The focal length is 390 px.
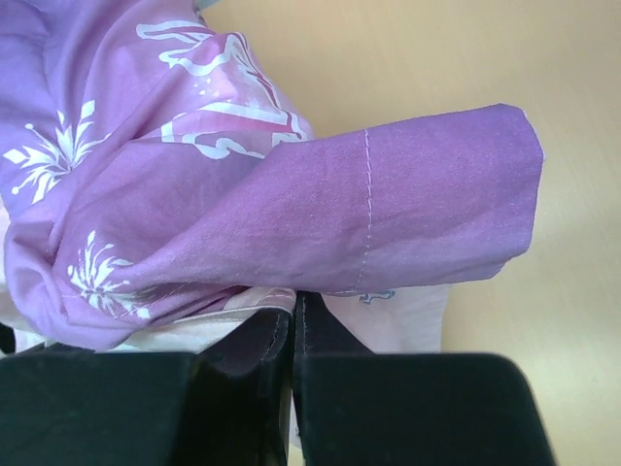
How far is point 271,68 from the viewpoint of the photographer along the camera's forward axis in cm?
49.6

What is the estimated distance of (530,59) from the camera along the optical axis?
402mm

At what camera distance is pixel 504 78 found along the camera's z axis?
408 millimetres

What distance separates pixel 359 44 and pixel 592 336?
15.85 inches

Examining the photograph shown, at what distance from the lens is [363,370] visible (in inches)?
1.30

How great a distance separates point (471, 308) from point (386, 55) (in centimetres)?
30.2

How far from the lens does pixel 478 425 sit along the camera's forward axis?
0.030 metres

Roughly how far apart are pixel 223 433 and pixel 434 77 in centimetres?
46.0

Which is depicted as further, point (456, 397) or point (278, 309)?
point (278, 309)

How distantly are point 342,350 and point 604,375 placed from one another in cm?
40.0

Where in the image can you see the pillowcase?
(292, 214)

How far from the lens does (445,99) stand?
1.392ft

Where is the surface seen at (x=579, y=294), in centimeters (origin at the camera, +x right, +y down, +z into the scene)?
(26.1, 6.0, 36.7)

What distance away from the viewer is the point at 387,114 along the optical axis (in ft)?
1.457

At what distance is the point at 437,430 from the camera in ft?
0.098

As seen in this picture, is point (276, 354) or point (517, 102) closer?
point (276, 354)

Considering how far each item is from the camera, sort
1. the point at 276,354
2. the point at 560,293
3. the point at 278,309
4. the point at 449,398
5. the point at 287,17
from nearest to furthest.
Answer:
the point at 449,398 < the point at 276,354 < the point at 278,309 < the point at 560,293 < the point at 287,17

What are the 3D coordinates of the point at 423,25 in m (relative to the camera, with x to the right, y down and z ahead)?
(0.130, -0.240, 0.441)
